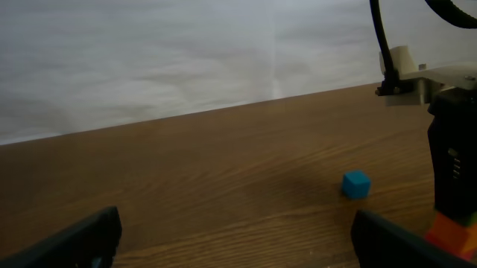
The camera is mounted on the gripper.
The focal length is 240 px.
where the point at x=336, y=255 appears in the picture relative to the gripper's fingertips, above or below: below
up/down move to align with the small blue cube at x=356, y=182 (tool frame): 13.0 cm down
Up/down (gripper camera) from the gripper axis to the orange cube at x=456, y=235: down
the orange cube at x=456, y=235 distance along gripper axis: 10.0 cm
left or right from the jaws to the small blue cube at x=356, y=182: right
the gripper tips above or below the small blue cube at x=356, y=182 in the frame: below
